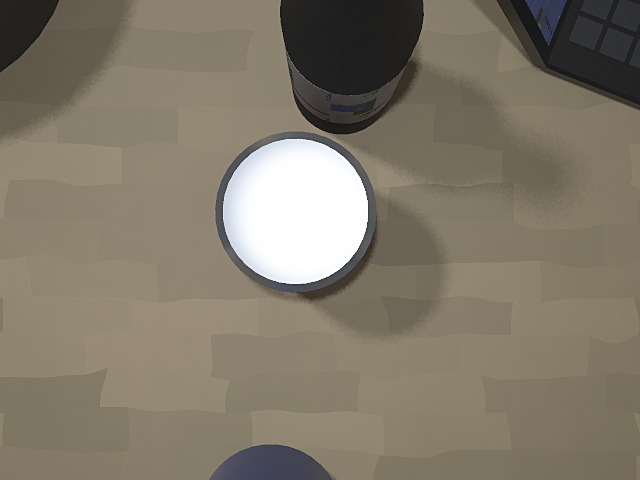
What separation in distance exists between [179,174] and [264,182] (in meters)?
0.13

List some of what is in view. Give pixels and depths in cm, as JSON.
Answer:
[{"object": "can", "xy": [295, 211], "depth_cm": 33.4}]

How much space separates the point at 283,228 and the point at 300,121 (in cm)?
12.9

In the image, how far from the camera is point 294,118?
1.459 feet

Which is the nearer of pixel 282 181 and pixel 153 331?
pixel 282 181

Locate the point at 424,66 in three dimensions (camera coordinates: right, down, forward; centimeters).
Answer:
(6.3, -10.5, 44.5)

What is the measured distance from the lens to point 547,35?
418 millimetres

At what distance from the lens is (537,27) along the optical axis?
40.3 centimetres

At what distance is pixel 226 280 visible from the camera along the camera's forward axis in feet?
1.46

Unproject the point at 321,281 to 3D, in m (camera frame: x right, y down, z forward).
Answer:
(0.001, 0.019, 0.335)

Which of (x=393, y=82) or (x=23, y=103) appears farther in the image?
(x=23, y=103)

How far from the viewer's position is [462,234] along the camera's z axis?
44.4cm

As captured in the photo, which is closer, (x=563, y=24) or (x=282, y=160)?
(x=282, y=160)

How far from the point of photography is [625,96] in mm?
434

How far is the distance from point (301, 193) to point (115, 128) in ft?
0.55

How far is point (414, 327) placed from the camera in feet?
1.46

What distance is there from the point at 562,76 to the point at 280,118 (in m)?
0.17

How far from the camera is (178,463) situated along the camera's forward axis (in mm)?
443
